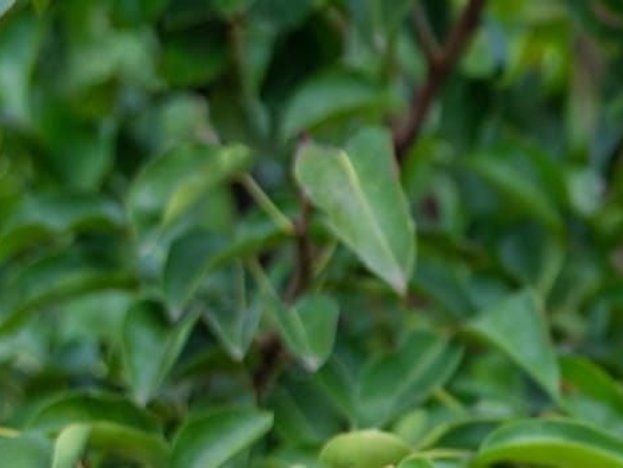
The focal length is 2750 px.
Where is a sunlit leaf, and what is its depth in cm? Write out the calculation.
Pixel: (364, 202)
Opposite edges: (332, 149), (408, 289)
Size in the image = √((408 - 332)² + (289 - 149)²) = 159 px
Real size ≈ 6.3 cm
Distance from the camera = focal length · real size / size in the image = 2750 · 6.3 / 159 = 109.0 cm
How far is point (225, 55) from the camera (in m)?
1.313
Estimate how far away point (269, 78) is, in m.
1.298
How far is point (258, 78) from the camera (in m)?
1.318
